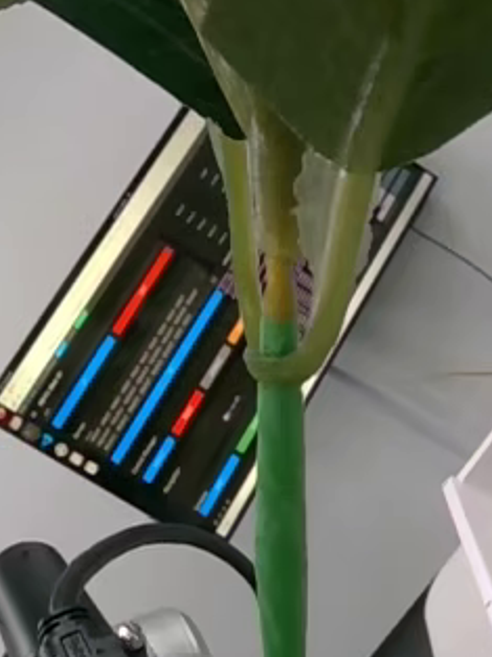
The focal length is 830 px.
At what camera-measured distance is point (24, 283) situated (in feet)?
7.540

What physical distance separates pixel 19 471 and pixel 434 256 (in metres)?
1.334

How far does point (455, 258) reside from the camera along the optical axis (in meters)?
2.274

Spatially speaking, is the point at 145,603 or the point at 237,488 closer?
the point at 237,488

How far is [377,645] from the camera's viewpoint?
2704 millimetres

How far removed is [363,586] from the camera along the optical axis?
2.620 metres

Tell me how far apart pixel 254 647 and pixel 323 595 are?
301 mm

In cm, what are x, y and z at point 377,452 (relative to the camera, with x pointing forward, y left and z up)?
(245.3, -39.7, -37.7)

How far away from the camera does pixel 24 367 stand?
6.372 feet

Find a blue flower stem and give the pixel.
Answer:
[281, 551]

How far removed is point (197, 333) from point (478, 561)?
132.3 centimetres

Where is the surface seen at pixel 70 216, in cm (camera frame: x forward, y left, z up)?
(226.7, 47.4, 30.0)

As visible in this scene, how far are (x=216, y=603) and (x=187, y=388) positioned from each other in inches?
39.92

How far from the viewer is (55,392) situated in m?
1.944

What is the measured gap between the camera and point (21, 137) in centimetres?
221.7

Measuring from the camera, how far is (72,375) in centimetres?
194.4

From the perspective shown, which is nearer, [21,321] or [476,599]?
[476,599]

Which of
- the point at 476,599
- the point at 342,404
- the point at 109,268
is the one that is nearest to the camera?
the point at 476,599
